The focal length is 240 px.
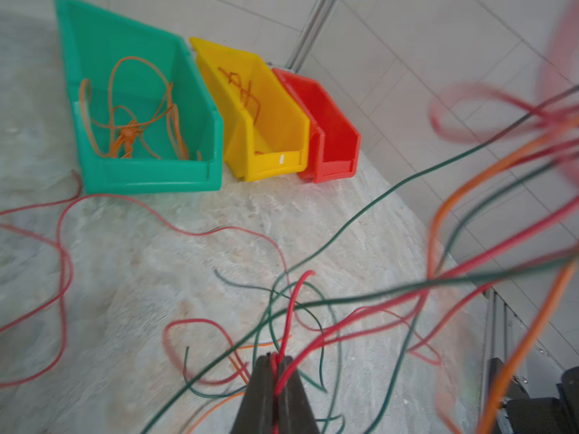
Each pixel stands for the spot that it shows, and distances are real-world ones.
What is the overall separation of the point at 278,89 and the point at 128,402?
0.37 m

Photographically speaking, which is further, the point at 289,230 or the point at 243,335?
the point at 289,230

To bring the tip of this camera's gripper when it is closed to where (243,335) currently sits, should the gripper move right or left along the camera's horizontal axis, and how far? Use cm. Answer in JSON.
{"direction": "left", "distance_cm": 3.8}

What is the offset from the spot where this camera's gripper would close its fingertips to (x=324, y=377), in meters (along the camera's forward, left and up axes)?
(0.145, -0.039, -0.096)

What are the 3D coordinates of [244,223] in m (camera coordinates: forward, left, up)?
(0.291, 0.056, -0.008)

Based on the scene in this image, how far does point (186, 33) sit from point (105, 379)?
0.53 m

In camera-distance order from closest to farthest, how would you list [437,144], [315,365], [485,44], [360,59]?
[315,365] → [485,44] → [437,144] → [360,59]

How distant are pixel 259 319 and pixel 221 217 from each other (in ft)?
0.38

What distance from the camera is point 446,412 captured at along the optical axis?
0.30m

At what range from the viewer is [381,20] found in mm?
562

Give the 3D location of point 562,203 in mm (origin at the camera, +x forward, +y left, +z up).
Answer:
(472, -500, 23)

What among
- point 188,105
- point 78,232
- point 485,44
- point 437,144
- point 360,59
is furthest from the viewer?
point 360,59

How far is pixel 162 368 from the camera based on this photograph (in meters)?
0.17

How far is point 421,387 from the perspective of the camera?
0.982 feet

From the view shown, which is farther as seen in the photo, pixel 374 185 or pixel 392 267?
pixel 374 185

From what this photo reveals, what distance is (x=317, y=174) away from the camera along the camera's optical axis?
14.56 inches

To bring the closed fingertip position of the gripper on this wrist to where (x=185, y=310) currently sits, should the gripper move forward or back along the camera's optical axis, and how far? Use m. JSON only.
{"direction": "forward", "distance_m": 0.111}

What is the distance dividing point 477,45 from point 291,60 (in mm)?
410

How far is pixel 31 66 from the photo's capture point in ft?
0.83

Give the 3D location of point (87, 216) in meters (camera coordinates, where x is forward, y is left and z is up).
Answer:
(0.203, 0.177, 0.001)

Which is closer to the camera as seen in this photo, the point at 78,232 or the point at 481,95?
the point at 78,232

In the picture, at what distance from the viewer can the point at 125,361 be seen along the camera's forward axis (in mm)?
164

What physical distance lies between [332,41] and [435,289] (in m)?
0.59

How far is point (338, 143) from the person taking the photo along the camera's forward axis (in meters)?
0.45

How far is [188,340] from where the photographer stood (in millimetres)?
193

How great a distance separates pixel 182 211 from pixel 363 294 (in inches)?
9.92

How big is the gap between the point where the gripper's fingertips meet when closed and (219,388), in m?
0.13
